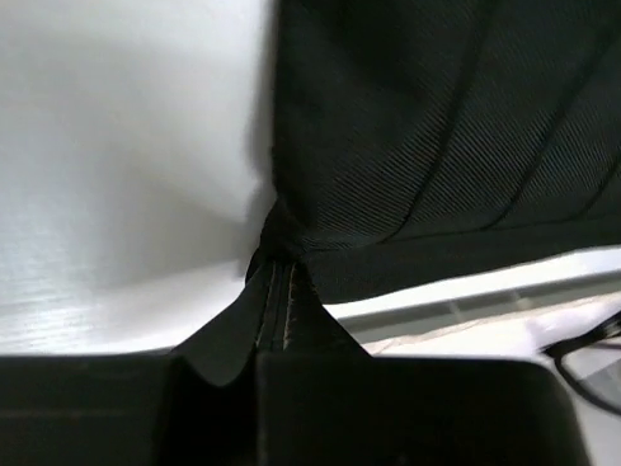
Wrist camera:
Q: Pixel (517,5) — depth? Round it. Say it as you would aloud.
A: eleven centimetres
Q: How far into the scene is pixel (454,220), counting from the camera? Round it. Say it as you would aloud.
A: sixteen centimetres
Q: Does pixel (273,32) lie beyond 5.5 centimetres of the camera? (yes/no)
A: yes
